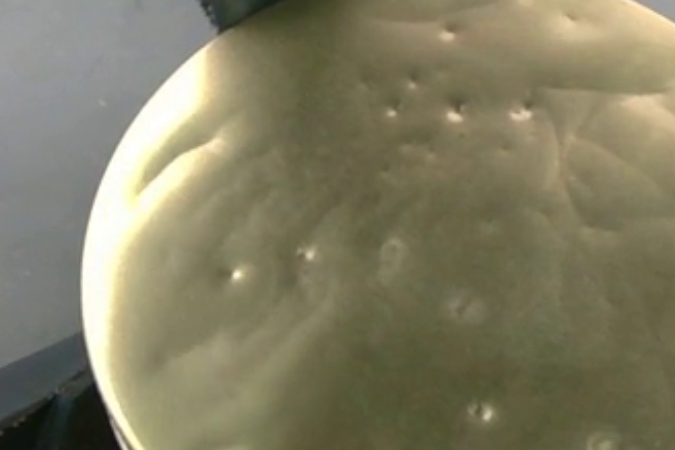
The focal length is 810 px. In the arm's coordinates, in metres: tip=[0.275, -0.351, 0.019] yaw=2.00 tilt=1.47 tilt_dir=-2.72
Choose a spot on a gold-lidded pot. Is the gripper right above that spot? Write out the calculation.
Gold-lidded pot: at (459, 261)
Where the gripper would land: (453, 284)
Offset right in the picture ~ -0.002 m
Offset up in the picture ~ -0.028 m (measured parallel to the ground, though from here the point appears above the landing spot)
Picture right, in the arm's axes = (cos(yaw), sin(yaw)) = (cos(2.00), sin(2.00)) = (-0.416, 0.909)
Picture up, in the arm's axes = (-sin(yaw), cos(yaw)) = (-0.909, -0.416)
Move = offset right * picture right + offset up * picture up = -0.002 * (-0.416, 0.909) + (-0.028) * (-0.909, -0.416) = (0.026, 0.010) m
Goal = tip + move = (0.275, -0.351) + (0.026, 0.010) = (0.301, -0.341) m
Length of the move = sqrt(0.026**2 + 0.010**2) = 0.028 m
Lined up (within 0.02 m)? 0.028 >= 0.02, so no
